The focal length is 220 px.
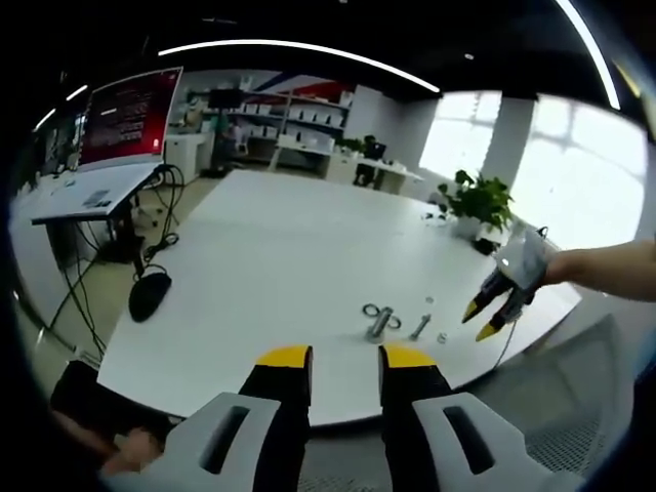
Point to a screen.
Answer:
[128,118]

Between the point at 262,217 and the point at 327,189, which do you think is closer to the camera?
the point at 262,217

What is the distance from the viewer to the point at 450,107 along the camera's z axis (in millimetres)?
3291

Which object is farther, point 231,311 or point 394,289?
point 394,289

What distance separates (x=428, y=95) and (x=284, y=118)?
3.656 m

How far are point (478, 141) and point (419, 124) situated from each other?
207.3 cm

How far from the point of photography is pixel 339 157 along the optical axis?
3085 mm

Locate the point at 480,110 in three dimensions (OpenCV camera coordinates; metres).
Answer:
(2.365, -2.375, 2.540)

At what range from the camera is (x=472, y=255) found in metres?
0.818

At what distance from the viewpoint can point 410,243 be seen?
0.745 metres

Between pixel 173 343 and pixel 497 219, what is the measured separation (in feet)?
4.181

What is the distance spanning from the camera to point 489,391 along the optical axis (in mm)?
266

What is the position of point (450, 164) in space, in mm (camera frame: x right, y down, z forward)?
(1965, -1534, 3329)

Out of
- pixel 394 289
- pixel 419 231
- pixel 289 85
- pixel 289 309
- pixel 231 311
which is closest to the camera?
pixel 231 311

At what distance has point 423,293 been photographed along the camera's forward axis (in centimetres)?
49.5

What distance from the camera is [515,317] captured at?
0.253 metres

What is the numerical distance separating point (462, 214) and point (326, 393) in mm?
1004

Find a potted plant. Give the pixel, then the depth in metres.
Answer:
(477, 200), 0.889 metres

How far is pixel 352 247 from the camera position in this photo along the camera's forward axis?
1.989 feet
